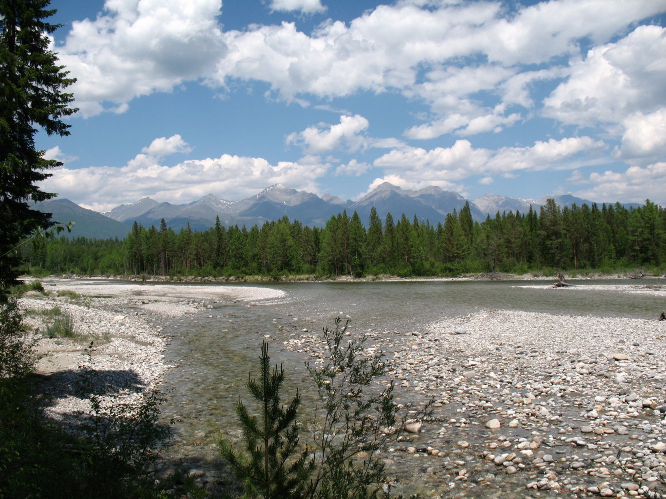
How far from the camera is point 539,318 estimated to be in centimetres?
2547

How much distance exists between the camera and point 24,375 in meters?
10.2

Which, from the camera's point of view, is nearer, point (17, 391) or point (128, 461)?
point (128, 461)

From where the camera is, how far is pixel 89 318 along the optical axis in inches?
1051

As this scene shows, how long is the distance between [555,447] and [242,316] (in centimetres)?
2756

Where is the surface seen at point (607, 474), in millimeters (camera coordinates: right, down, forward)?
(5177, 4250, 6977)

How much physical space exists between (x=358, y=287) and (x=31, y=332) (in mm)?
54123

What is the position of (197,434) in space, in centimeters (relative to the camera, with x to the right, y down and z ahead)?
(-347, 474, 948)

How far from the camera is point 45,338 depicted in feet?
58.5

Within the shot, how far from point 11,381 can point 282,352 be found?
37.0 feet

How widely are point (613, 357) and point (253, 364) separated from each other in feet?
47.4

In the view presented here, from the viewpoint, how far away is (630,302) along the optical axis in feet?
114

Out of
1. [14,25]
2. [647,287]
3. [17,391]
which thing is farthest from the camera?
[647,287]

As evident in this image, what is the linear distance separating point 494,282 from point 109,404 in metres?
79.4

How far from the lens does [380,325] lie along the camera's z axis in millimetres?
25000

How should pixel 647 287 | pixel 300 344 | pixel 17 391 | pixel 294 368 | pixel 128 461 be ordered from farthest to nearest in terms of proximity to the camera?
pixel 647 287 → pixel 300 344 → pixel 294 368 → pixel 17 391 → pixel 128 461

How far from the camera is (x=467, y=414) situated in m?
10.2

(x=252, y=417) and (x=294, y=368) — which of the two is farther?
(x=294, y=368)

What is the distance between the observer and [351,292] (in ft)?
189

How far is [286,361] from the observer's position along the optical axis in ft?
54.3

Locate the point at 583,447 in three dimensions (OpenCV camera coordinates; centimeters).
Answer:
(544, 431, 804)

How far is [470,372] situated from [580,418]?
4526 mm

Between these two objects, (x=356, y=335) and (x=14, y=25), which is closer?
(x=14, y=25)
